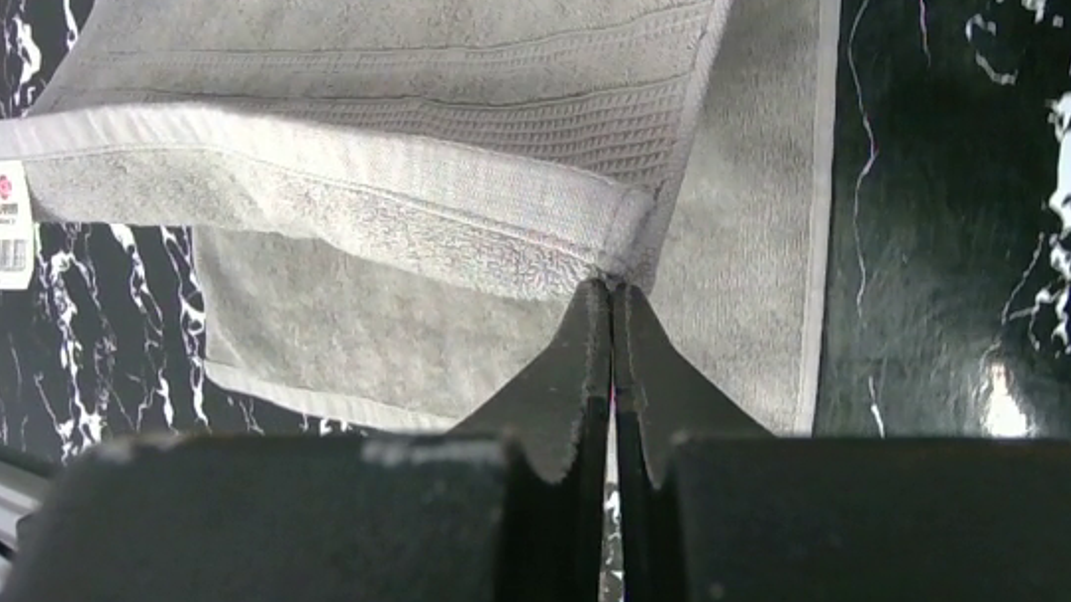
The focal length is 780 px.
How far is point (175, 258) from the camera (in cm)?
45.1
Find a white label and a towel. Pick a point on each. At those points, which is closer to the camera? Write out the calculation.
White label: pixel (4, 191), depth ≈ 29.8 cm
Towel: pixel (400, 38), depth ≈ 33.7 cm
Depths: 29.8 < 33.7
Closer: white label
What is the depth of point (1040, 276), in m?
0.241
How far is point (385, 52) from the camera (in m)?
0.340
